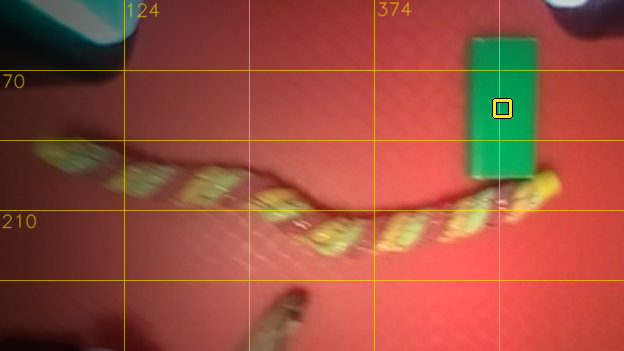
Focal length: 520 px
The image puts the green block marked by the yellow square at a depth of 225mm.
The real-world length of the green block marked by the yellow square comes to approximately 60mm.
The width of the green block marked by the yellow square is 30mm.
